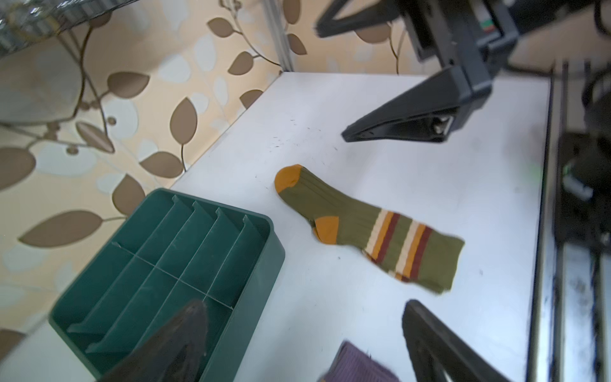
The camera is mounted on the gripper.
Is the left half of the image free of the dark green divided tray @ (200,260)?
no
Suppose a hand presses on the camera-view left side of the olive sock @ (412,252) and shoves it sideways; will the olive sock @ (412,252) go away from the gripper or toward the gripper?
away from the gripper
